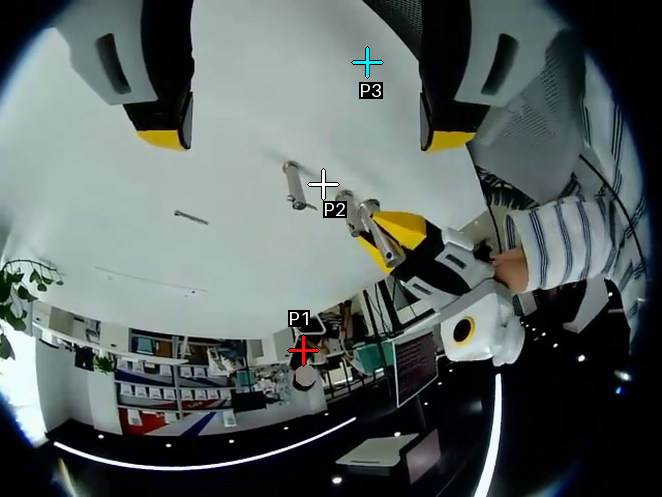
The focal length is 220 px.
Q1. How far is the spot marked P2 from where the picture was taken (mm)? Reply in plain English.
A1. Around 270 millimetres.

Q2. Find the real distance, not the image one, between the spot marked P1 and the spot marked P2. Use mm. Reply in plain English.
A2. Looks like 2199 millimetres.

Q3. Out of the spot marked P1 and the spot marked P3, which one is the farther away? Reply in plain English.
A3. Looks like the spot marked P1.

